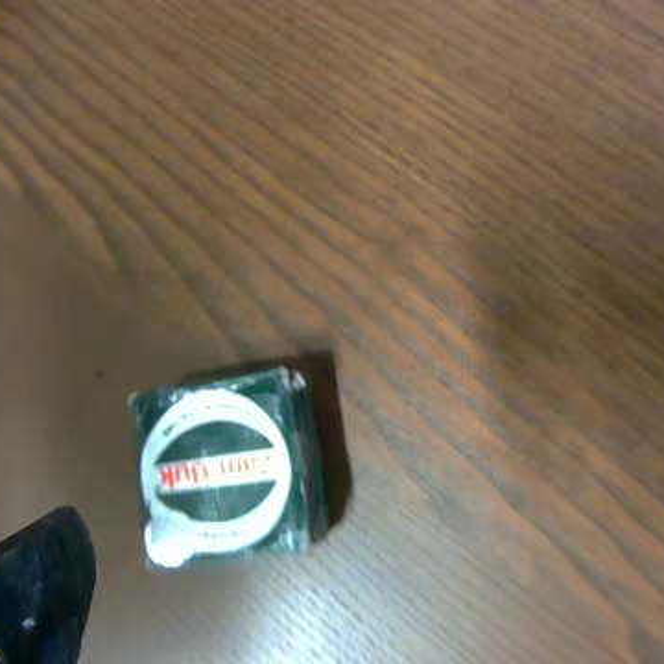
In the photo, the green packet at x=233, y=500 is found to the left of the gripper.
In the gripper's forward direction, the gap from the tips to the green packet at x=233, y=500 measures 0.090m.
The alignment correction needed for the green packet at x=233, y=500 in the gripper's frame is 0.051m to the left and 0.067m down.
